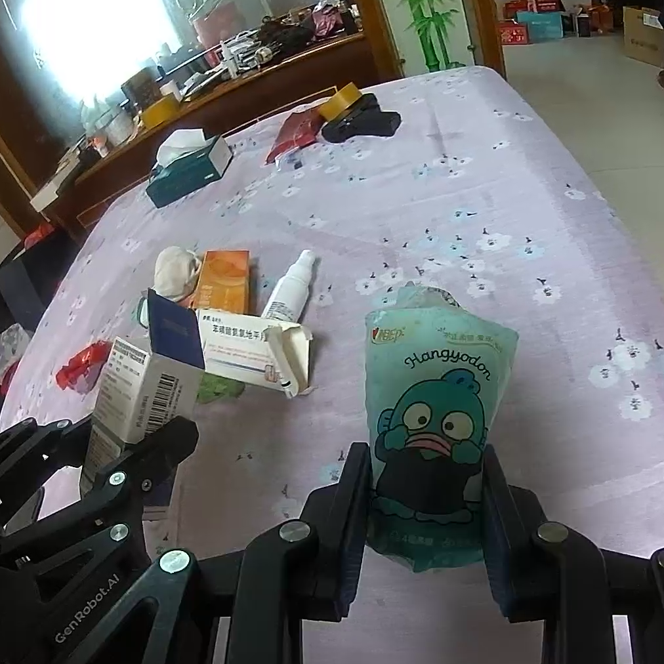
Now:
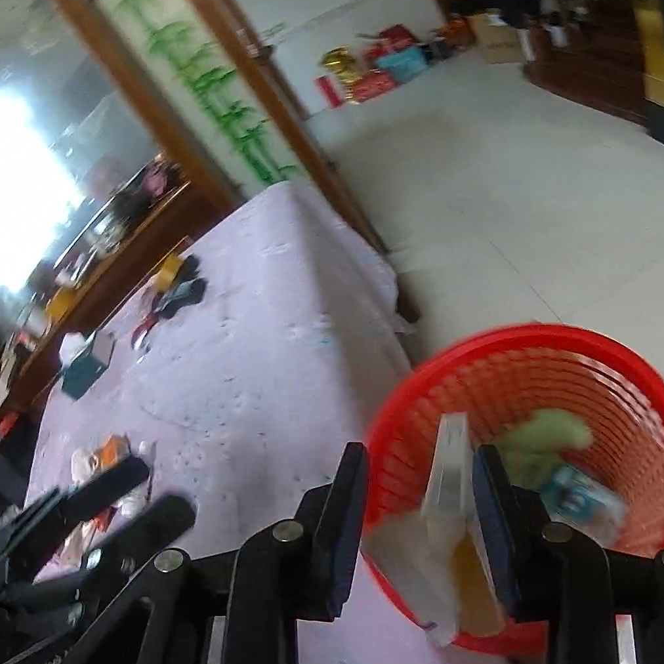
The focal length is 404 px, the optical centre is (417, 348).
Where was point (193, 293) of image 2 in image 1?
[385, 124]
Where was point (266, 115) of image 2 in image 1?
[459, 6]
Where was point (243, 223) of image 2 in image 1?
[444, 85]
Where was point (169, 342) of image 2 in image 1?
[340, 164]
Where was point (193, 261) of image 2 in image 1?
[373, 99]
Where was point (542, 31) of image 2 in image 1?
out of view
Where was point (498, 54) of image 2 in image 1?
[637, 51]
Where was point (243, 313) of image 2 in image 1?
[477, 157]
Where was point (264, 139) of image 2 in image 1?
[446, 28]
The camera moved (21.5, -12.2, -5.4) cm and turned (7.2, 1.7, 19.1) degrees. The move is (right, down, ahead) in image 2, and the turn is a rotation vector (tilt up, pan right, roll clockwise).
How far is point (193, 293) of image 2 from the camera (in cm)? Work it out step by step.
Same point in image 1: (385, 124)
Lens distortion: too large to triangulate
Depth by eye ~ 57.9 cm
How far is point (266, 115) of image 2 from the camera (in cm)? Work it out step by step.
Same point in image 1: (459, 6)
Lens distortion: too large to triangulate
Depth by eye ~ 90.2 cm
